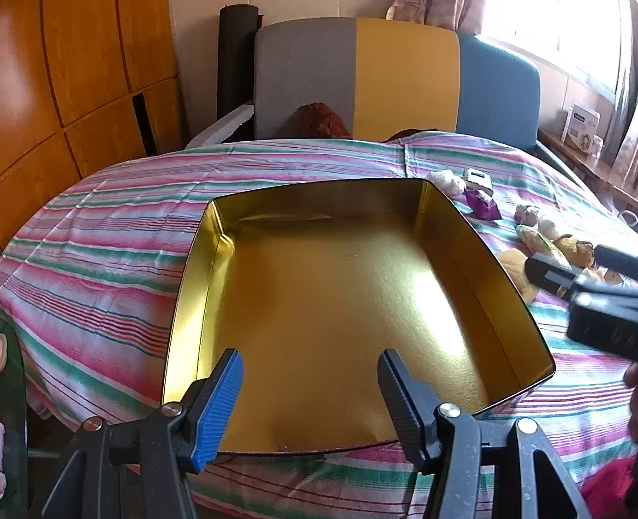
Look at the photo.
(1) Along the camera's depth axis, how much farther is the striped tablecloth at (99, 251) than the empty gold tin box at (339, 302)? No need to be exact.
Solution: Approximately 7 cm
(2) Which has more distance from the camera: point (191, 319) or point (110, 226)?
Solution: Point (110, 226)
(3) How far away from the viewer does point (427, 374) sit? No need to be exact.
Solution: Approximately 21 cm
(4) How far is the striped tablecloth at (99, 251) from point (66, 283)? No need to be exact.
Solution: Approximately 7 cm
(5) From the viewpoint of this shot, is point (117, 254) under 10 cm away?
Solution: No
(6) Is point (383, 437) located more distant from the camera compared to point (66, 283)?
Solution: No
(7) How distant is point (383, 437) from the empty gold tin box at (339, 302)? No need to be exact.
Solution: Approximately 13 cm
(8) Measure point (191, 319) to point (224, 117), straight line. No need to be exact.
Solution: Approximately 85 cm
